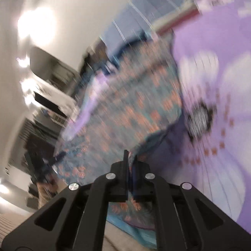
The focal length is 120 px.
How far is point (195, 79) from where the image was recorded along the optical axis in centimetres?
14.8

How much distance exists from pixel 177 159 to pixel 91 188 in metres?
0.102

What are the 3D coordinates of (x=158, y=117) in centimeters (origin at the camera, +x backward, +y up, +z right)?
(-19.0, 1.3, 5.4)

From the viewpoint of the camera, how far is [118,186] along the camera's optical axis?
0.076 metres

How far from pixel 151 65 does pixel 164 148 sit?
24.6 cm

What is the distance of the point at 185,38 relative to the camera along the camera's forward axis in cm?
20.6

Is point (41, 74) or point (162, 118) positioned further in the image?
point (41, 74)

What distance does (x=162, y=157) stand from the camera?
146 millimetres

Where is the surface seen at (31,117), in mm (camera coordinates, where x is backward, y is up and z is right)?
(-3745, 288, -3832)

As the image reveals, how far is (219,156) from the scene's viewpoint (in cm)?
8.7

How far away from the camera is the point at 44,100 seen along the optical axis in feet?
11.207

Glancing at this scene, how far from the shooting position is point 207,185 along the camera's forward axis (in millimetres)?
83

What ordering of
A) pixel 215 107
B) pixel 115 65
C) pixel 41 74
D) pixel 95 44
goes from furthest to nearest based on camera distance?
1. pixel 41 74
2. pixel 95 44
3. pixel 115 65
4. pixel 215 107

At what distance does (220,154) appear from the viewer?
0.086 meters

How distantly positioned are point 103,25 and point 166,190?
5.606ft

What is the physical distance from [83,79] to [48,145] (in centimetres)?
429.5

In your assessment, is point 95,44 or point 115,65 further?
point 95,44
